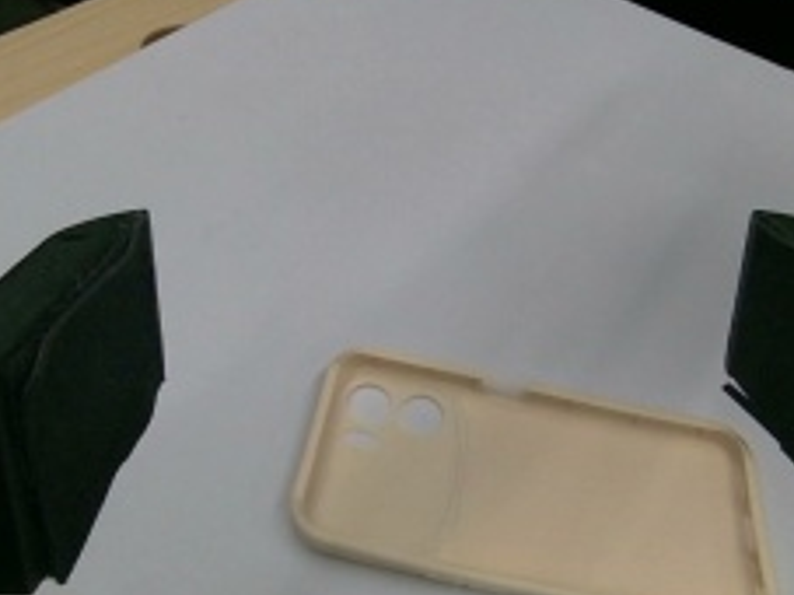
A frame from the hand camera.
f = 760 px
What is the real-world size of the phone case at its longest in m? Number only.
0.170
